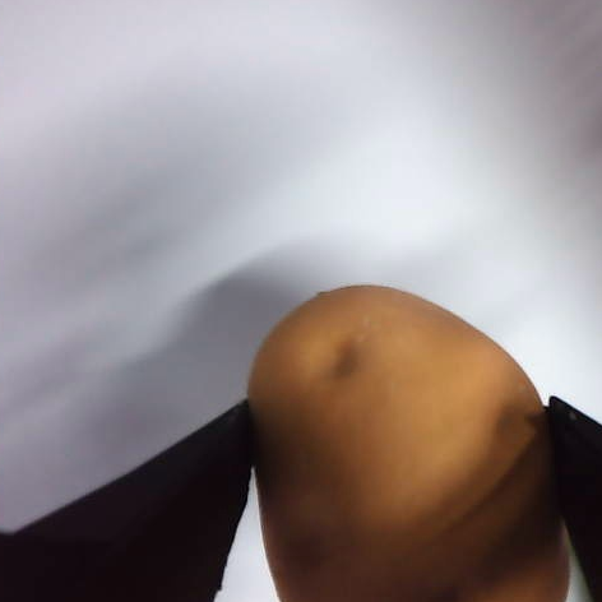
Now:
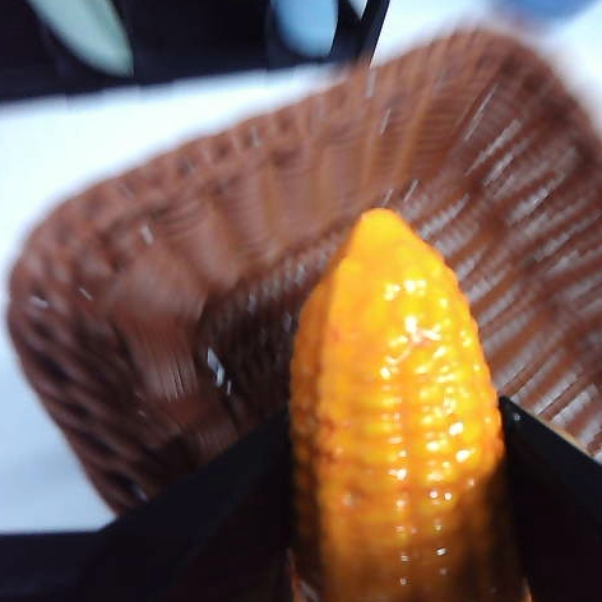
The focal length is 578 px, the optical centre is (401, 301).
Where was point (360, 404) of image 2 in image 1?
moved
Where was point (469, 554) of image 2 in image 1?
moved
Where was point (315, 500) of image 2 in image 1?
moved
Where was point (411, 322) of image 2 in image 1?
moved
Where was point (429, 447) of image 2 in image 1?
moved
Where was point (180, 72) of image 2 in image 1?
out of view
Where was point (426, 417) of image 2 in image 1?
moved
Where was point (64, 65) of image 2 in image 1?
out of view
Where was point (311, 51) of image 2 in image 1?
out of view
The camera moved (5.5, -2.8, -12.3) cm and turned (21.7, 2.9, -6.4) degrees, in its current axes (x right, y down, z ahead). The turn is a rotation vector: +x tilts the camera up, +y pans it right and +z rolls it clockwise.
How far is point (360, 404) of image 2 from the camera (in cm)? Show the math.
Same point in image 1: it moved, so can't triangulate
Depth by eye ≈ 10.1 cm
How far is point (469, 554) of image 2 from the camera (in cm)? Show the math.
Same point in image 1: it moved, so can't triangulate
Depth by eye ≈ 10.1 cm
